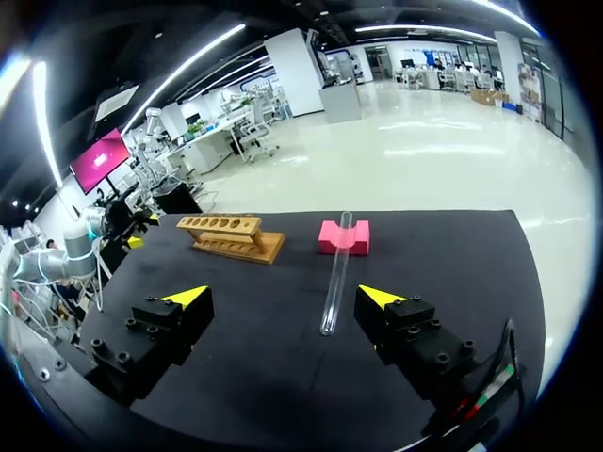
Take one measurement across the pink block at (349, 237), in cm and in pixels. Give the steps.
Actual span ≈ 7.9 cm
Edge pixels: (318, 237), (368, 237)
Span in the image = 368 − 318 = 50 px
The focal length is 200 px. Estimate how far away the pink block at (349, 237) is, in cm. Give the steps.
Distance from the camera = focal length × actual span / span in the image = 200 × 7.9 / 50 = 31.6 cm
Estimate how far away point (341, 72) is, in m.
4.266
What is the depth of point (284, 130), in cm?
417.7
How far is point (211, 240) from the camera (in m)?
0.451
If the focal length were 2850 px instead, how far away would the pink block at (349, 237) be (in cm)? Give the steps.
Distance from the camera = focal length × actual span / span in the image = 2850 × 7.9 / 50 = 450.3 cm
